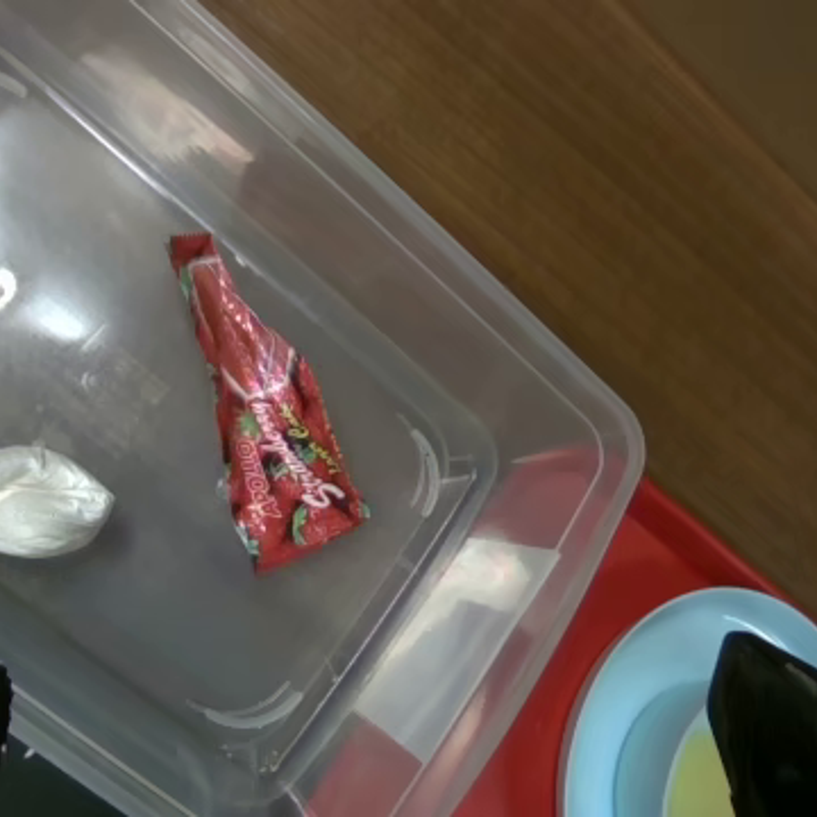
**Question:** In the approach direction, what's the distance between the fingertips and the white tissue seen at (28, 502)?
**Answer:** 13.6cm in the pointing direction.

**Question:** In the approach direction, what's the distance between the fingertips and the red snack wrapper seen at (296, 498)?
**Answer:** 18.0cm in the pointing direction.

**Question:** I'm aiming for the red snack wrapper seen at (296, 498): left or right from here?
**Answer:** Left, I think.

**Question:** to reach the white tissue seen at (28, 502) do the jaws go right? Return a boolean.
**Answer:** False

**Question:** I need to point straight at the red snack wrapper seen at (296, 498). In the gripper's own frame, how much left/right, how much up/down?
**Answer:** Move 2.6cm left and 9.0cm down.

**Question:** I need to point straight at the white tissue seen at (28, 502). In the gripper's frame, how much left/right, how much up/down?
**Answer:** Shift 11.1cm left and 6.4cm down.

